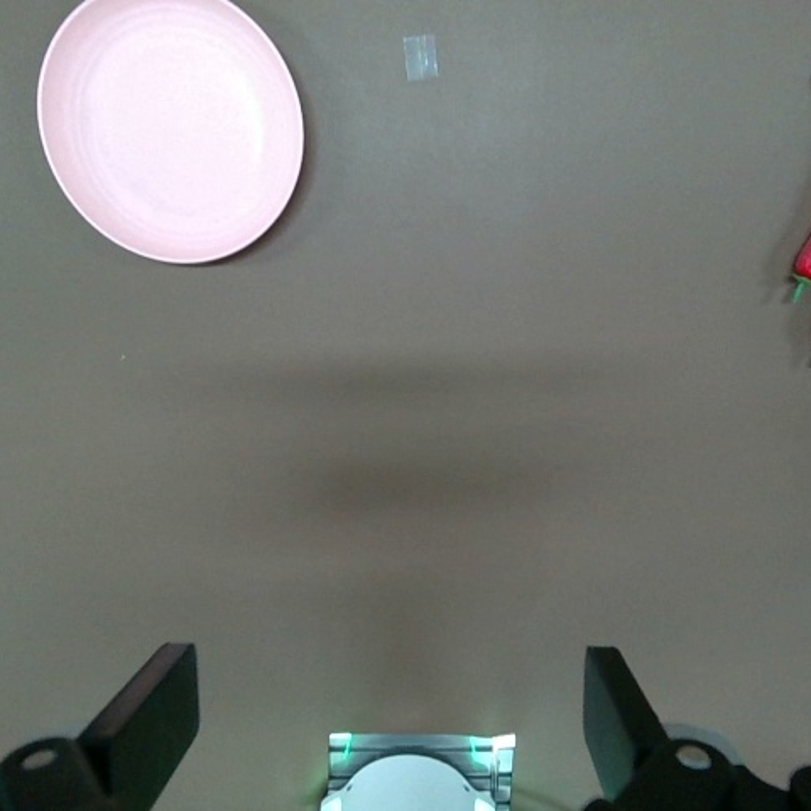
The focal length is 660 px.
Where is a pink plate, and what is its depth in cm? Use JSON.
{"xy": [171, 130], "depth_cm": 50.9}
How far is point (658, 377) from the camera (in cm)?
57.6
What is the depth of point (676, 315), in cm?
56.0
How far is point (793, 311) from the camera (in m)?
0.56
